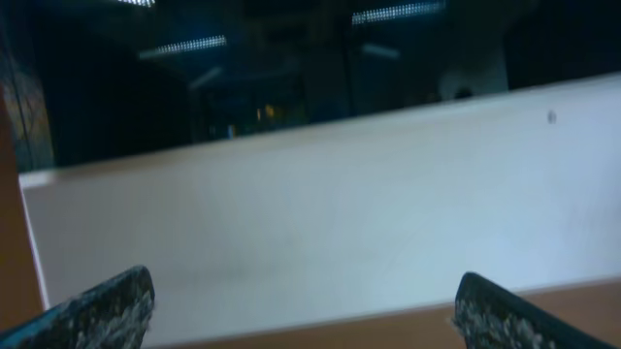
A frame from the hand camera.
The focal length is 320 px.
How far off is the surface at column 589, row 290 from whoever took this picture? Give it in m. About 0.586 m.
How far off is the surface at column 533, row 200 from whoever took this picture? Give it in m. About 0.608 m.
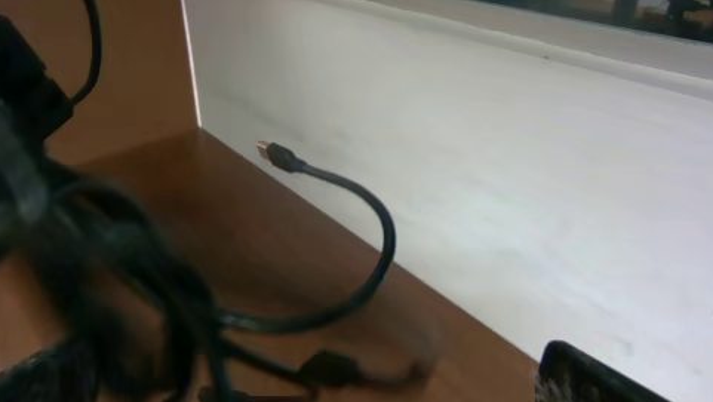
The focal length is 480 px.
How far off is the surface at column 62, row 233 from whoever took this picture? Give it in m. About 0.142 m.
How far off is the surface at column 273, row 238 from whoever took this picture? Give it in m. About 0.811 m.
